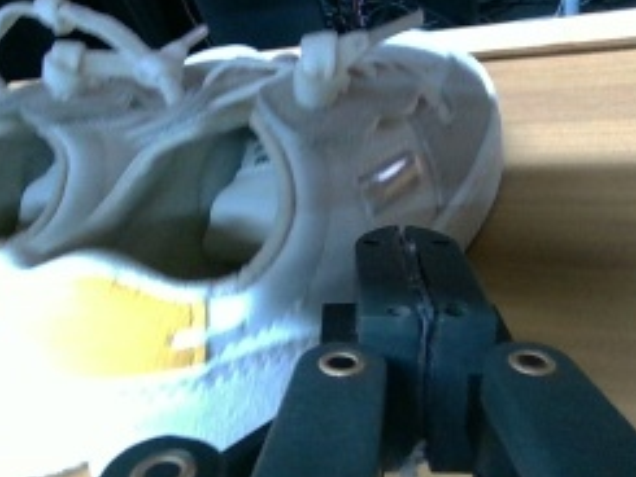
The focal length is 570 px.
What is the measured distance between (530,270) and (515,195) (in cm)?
2.9

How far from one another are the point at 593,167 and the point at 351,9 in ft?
5.892

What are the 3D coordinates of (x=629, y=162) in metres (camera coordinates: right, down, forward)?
(0.088, -0.022, 0.154)

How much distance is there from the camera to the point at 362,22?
1845 millimetres

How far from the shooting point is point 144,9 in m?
1.433

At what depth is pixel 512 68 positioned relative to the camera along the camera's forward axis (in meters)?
0.205

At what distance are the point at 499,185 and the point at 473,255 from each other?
28mm

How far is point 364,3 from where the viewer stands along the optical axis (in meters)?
1.892

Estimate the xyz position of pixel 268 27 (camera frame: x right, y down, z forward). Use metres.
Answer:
(-0.136, -0.597, 1.601)

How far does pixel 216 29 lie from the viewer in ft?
5.129

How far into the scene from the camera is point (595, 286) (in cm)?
13.1

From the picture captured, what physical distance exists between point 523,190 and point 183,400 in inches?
4.40

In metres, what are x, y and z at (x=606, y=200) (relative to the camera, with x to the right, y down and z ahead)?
(0.078, -0.010, 0.148)

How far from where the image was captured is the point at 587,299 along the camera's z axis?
0.129 metres

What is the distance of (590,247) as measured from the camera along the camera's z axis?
5.49 inches

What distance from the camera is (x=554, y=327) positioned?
5.01 inches

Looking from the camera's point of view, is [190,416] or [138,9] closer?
[190,416]

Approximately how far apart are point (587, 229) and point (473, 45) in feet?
0.348

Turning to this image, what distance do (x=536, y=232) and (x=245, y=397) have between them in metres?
0.092
